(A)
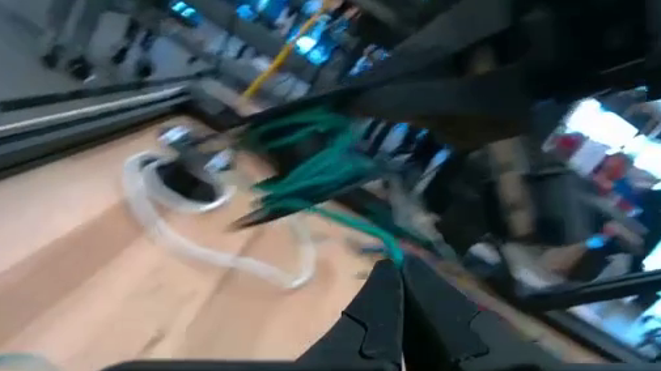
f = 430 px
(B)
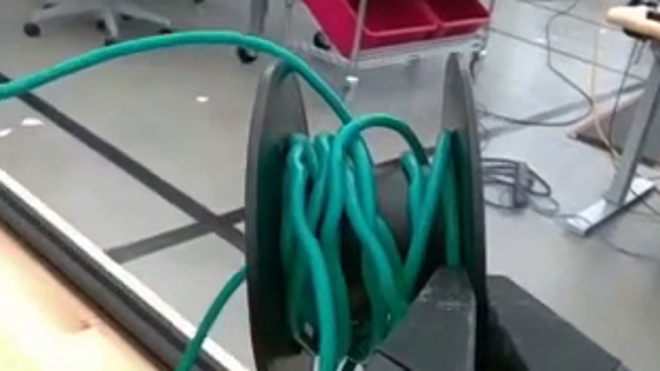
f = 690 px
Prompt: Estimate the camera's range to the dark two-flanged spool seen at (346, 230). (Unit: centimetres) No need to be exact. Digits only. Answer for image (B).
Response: 12

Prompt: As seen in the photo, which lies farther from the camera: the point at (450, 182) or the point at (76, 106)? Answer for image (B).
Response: point at (76, 106)

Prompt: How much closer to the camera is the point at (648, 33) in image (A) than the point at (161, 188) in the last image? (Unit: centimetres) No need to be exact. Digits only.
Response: 206

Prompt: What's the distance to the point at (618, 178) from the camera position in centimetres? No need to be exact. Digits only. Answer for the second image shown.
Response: 251

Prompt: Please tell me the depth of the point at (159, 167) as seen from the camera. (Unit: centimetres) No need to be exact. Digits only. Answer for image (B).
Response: 234

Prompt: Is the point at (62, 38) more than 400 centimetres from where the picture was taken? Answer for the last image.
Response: No.

